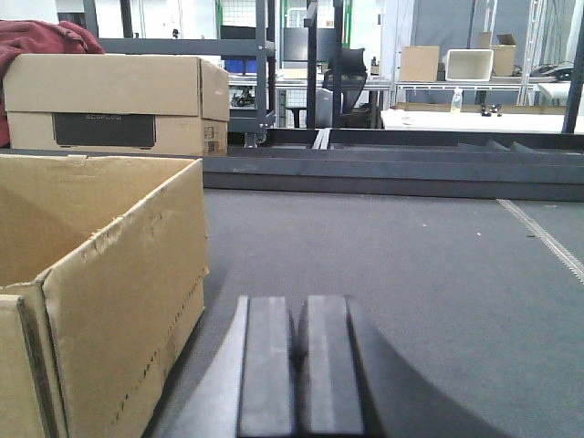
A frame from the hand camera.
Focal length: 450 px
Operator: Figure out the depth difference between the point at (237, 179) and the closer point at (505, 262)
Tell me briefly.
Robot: I'd say 33.1 centimetres.
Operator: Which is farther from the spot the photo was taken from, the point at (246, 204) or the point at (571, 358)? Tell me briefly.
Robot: Farther: the point at (246, 204)
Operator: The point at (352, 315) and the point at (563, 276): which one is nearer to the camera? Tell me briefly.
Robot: The nearer one is the point at (352, 315).
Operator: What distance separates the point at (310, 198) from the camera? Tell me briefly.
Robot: The point at (310, 198) sits about 97.7 centimetres away.
